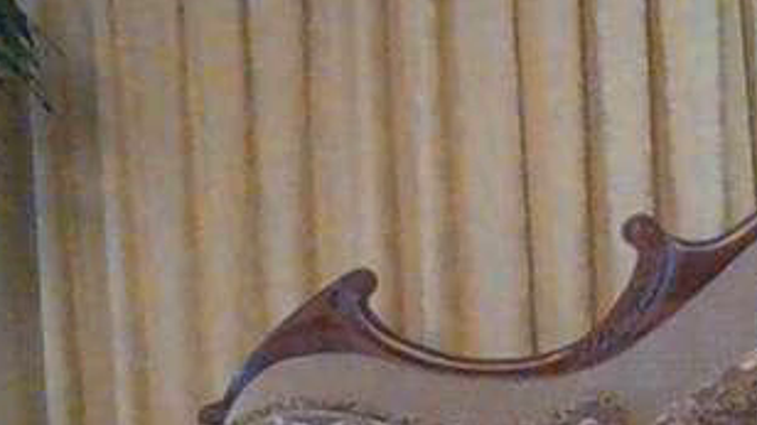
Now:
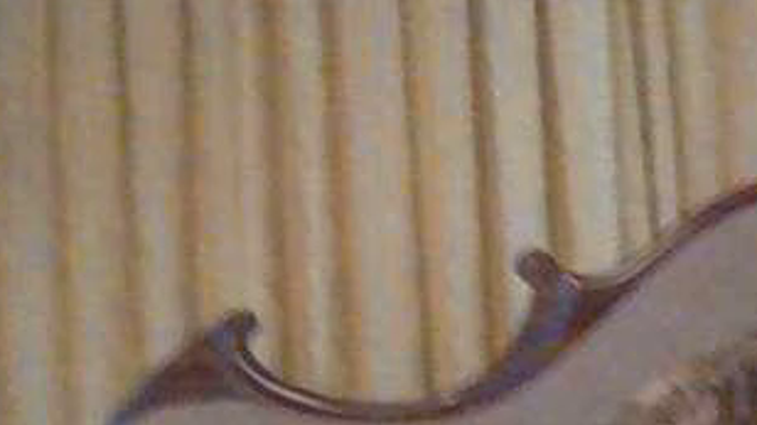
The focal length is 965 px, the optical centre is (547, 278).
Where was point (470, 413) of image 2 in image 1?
[577, 372]
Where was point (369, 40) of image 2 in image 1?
[481, 5]
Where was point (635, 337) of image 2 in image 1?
[738, 303]
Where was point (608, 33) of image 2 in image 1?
out of view
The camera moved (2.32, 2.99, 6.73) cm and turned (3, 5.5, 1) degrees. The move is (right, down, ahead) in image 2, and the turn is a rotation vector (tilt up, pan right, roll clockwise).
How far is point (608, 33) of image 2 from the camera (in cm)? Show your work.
Same point in image 1: out of view, so can't triangulate
Depth by eye: about 220.1 cm
